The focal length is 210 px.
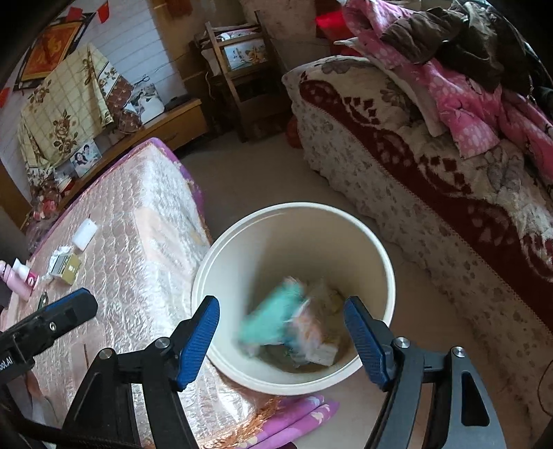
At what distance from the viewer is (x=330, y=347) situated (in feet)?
1.040

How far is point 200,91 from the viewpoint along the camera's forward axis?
1248mm

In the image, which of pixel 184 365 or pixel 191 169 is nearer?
pixel 184 365

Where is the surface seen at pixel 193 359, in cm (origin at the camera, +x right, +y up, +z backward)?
(-3.5, -4.8, -7.5)

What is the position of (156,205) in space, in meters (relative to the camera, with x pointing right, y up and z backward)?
(-0.214, 0.070, -0.326)

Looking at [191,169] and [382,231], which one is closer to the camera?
[382,231]

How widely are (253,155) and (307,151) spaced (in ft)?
1.427

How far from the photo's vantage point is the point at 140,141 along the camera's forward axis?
42.21 inches

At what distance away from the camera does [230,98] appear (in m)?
1.050

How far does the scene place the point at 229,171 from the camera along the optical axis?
113.1cm

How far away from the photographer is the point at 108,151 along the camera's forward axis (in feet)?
3.588

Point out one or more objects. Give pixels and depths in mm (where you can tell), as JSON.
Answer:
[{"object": "wooden shelf", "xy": [241, 79], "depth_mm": 1014}, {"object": "cream round bin", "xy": [380, 249], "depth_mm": 247}, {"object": "silver packet", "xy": [318, 341], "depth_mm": 328}, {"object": "green towel", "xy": [272, 317]}]

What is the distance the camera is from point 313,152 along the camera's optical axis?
80.3cm

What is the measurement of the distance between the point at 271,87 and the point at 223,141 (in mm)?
536

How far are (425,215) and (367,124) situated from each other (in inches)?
9.61

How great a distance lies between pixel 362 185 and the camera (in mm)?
597

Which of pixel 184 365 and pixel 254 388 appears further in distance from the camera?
pixel 254 388

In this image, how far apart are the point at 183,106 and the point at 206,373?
1.522 metres
